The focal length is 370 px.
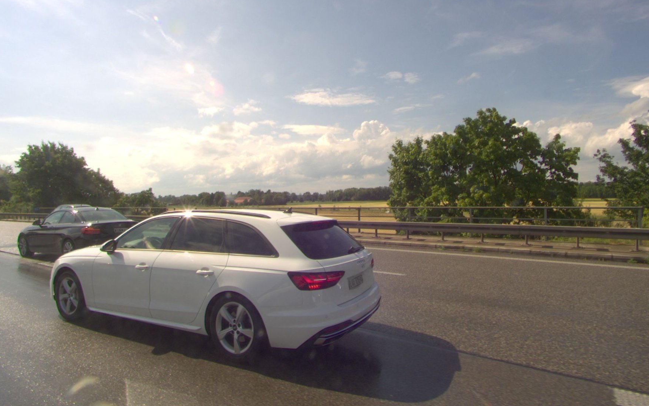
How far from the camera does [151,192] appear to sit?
150 feet

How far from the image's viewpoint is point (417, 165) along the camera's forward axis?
68.7 ft

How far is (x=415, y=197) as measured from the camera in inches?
833

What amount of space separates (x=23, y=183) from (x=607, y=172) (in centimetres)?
6304

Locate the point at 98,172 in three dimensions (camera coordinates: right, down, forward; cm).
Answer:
(-3015, -385, 4788)

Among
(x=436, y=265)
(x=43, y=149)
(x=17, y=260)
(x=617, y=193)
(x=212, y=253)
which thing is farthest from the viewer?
(x=43, y=149)

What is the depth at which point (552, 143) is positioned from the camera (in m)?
20.4

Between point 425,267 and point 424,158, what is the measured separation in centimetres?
1206

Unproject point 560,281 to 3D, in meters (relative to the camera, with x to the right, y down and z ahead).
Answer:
(4.54, 1.45, 7.15)

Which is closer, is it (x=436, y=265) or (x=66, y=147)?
(x=436, y=265)

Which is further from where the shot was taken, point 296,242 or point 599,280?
point 599,280

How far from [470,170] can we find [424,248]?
820cm

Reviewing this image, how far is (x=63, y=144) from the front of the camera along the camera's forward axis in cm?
4445

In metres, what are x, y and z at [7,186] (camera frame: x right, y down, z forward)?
(-49.68, -2.50, 55.92)

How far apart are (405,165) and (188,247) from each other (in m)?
18.9

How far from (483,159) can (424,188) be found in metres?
3.47

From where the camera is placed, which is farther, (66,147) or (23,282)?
(66,147)

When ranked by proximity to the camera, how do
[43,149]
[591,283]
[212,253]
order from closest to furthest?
1. [212,253]
2. [591,283]
3. [43,149]

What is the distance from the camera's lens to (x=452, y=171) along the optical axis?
20.9 meters

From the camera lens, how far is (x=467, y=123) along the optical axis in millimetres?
19355

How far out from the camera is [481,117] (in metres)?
19.5

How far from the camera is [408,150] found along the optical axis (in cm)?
2171

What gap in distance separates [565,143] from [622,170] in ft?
11.3
